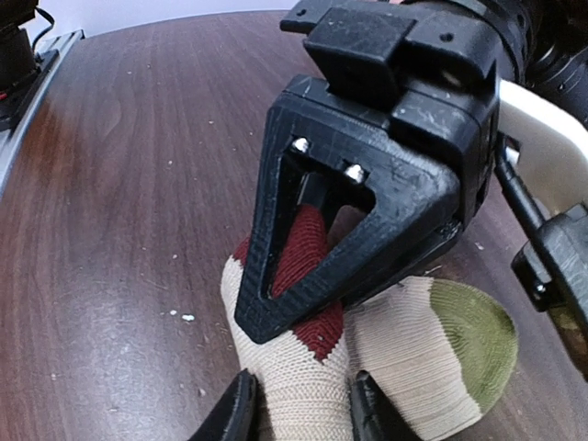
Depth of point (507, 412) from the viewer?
About 101 mm.
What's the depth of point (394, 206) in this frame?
About 72 mm.
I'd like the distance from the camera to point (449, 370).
About 108 mm.
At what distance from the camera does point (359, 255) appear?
About 78 mm.
